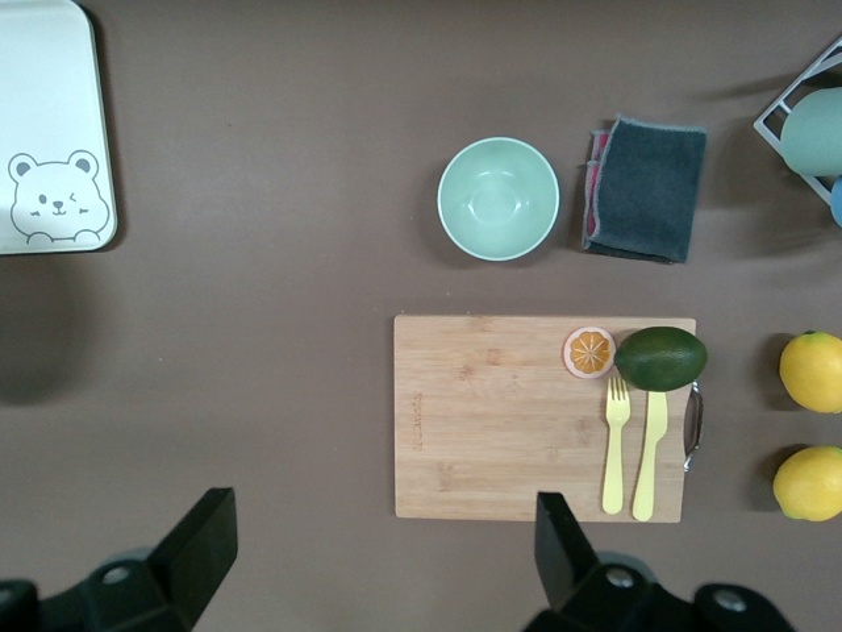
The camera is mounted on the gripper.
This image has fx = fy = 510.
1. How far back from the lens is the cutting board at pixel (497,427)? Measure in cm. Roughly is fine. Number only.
57
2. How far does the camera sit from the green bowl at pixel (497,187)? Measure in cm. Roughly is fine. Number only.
54
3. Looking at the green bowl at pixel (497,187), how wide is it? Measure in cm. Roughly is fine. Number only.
12
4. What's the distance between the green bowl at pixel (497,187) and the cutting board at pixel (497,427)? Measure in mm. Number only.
263
